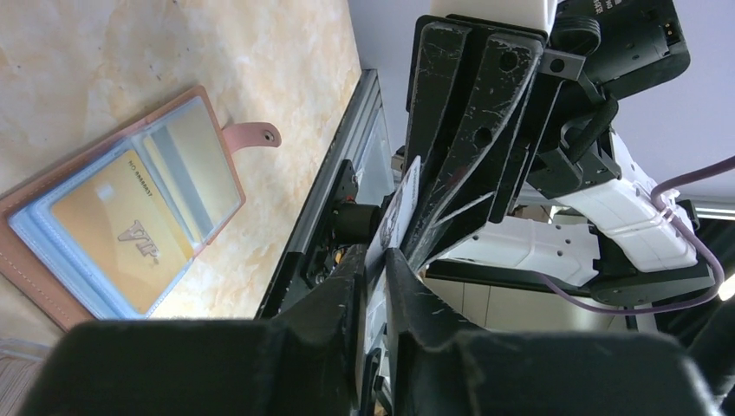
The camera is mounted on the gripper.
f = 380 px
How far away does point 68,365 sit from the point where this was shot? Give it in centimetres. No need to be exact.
3cm

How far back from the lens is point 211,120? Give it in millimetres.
271mm

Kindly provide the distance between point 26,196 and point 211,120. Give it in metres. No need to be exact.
0.12m

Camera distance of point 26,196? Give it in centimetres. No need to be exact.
17cm

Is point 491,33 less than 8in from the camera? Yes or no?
yes

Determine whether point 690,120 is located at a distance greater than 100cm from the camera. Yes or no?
no

